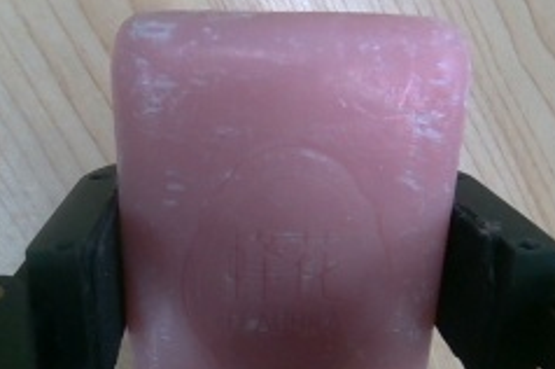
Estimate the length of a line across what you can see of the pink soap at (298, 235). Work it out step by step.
True size ≈ 4.9 cm
Edges: (123, 231), (447, 239)
Apparent size = √((447 − 123)² + (239 − 231)²) = 324 px
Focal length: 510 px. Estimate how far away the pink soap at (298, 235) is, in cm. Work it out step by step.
Depth = focal length × true size / apparent size = 510 × 4.9 / 324 = 7.7 cm
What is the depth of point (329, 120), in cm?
6.9
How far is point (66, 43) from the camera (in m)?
0.136
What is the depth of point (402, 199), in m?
0.073
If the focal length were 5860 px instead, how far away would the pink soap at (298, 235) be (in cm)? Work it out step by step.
Depth = focal length × true size / apparent size = 5860 × 4.9 / 324 = 88.6 cm
